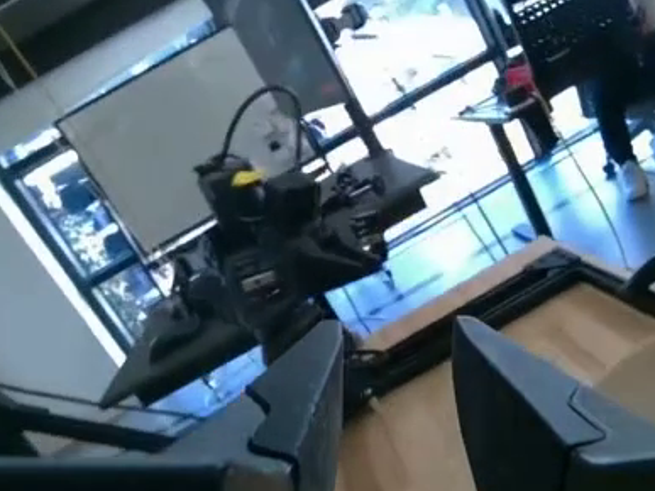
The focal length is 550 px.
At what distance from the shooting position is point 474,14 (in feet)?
11.312

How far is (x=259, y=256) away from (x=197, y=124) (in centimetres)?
278.5

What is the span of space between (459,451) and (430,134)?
321.1cm

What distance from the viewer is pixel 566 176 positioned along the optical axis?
3436 millimetres

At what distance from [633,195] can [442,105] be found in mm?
1287

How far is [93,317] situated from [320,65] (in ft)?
9.648

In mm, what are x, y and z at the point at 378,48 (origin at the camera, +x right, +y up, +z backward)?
(324, 1244, -3456)

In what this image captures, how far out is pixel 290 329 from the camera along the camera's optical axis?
0.660 m

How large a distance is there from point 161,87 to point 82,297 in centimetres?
139.4

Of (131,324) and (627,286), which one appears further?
(131,324)

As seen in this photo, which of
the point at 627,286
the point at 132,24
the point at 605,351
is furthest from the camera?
the point at 132,24

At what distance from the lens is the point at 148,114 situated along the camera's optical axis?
310.0 cm

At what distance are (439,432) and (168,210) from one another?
112.53 inches

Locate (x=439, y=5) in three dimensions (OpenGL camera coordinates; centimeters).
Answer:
(70.6, 150.6, -342.6)

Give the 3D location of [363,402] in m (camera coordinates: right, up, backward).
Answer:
(0.046, -0.199, -0.694)

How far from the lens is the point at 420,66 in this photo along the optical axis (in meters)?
3.496

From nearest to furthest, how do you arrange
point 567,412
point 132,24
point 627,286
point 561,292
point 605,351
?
point 567,412 → point 605,351 → point 627,286 → point 561,292 → point 132,24

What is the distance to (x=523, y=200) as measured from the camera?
115.26 inches

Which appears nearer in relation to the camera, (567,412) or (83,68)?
(567,412)

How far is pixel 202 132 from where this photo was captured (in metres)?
3.145

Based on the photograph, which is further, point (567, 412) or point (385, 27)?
point (385, 27)

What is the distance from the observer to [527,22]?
2.276m

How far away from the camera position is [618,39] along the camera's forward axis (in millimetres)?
2322
